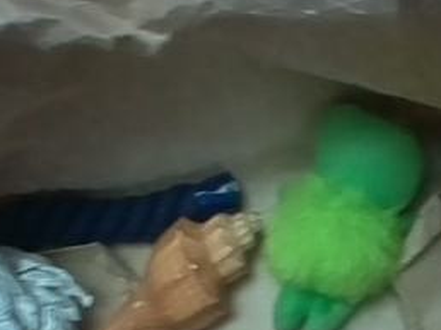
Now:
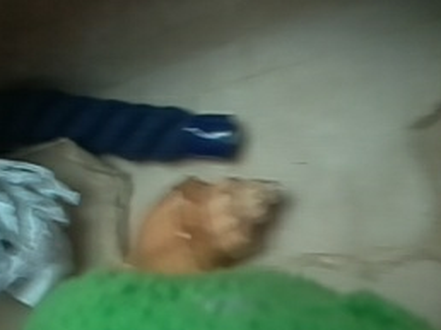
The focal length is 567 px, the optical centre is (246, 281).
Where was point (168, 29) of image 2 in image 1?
[194, 168]
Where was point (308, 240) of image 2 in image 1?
out of view
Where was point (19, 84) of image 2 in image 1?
[61, 196]
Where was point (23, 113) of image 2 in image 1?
[60, 220]
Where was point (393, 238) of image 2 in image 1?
out of view
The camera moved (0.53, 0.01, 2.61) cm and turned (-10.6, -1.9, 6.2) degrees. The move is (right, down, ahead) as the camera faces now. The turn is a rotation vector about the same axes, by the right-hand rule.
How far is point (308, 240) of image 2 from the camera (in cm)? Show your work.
Same point in image 1: out of view, so can't triangulate
Depth by eye ≈ 18.2 cm
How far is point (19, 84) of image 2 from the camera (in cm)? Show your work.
Same point in image 1: (61, 196)
Lens distortion: too large to triangulate
Depth by eye ≈ 18.1 cm
